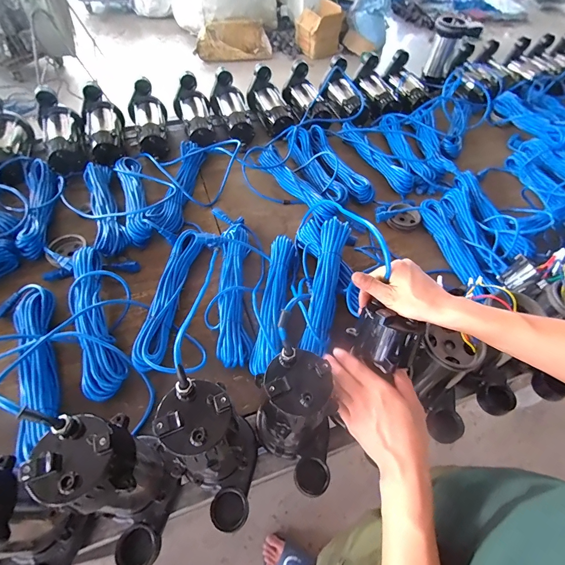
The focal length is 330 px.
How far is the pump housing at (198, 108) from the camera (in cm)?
107.0
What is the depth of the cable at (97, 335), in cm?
66.5
